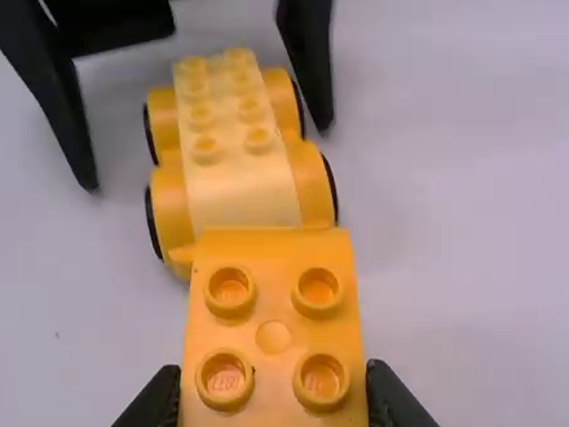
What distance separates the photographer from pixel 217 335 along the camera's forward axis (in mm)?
91

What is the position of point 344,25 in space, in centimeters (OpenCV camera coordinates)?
(3.4, -10.7, 28.7)

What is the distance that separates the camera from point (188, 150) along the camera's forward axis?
0.159 metres

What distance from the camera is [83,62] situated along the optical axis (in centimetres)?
27.5

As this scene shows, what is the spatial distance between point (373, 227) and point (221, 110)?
68 mm

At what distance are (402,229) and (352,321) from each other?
0.096m

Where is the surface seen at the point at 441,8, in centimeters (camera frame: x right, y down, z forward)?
(9.1, -12.0, 29.6)

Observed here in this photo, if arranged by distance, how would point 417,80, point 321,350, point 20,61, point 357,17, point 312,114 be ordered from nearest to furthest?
1. point 321,350
2. point 20,61
3. point 312,114
4. point 417,80
5. point 357,17

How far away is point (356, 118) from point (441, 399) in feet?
0.421

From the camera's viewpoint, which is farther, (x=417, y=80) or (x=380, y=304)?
(x=417, y=80)

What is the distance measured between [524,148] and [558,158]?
0.043 ft

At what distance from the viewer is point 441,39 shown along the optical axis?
10.69 inches

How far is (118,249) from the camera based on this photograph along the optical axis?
183mm

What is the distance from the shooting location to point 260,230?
4.20 inches

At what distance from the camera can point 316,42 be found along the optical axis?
7.69 inches

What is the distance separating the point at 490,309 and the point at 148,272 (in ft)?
0.370

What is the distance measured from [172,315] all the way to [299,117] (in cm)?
8.6

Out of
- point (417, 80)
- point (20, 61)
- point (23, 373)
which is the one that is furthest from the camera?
point (417, 80)

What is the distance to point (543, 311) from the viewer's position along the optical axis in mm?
158

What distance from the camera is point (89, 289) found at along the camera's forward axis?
0.171 meters

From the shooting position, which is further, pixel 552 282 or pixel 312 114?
pixel 312 114

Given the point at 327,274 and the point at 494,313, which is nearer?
the point at 327,274

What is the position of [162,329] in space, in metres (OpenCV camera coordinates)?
(-0.039, 0.037, 0.160)
